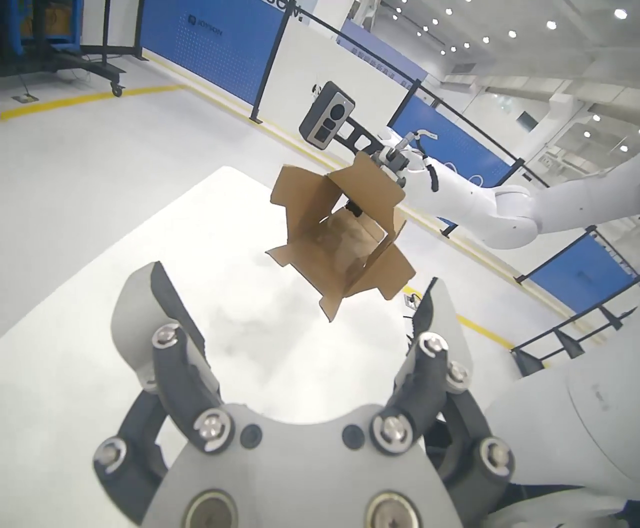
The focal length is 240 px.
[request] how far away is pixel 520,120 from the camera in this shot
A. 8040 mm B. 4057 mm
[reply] B
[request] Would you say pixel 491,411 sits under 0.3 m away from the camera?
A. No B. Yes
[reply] A
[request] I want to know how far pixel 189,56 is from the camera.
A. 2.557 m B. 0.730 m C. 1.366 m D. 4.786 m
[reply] A
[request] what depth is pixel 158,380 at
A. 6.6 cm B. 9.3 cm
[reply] A
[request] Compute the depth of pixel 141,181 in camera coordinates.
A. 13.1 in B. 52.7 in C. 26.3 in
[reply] B
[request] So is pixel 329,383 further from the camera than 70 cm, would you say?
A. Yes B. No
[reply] B
